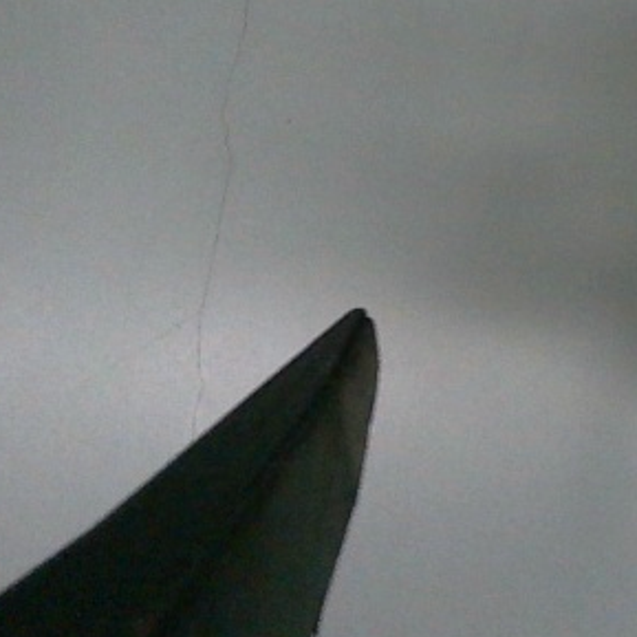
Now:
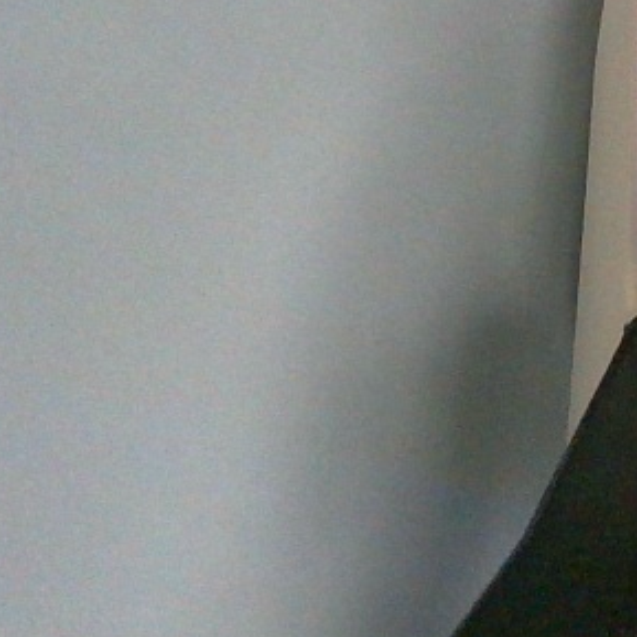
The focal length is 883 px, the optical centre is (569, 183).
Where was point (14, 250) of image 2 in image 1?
out of view
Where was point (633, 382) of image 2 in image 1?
on the gripper
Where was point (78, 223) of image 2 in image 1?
out of view
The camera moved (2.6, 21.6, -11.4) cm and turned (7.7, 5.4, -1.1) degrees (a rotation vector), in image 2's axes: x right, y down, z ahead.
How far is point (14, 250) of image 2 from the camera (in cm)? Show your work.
Match in image 1: out of view, so can't triangulate
Depth ≈ 28.7 cm
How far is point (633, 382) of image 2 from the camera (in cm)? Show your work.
Match in image 1: it moves with the camera, so can't triangulate
Depth ≈ 8.4 cm
